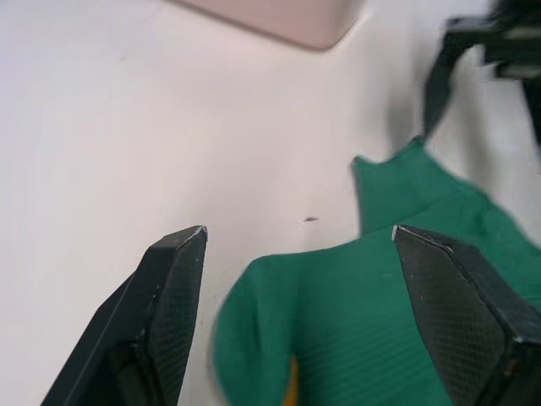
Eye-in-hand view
### Work out how far point (462, 228) is from the camera's viewpoint. Measure in m.
0.219 m

### Work out how far point (500, 281) is from the camera's viewpoint. Measure in m.
0.066 m

### Work out how far point (268, 389) is from the camera's viewpoint. Measure in m.
0.154 m

